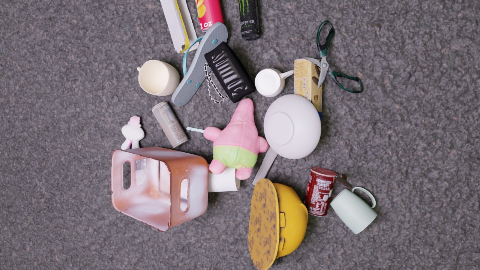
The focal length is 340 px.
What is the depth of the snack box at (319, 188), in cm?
96.0
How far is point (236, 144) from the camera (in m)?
0.914
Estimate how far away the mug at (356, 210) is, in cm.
94.7
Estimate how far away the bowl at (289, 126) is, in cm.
91.6
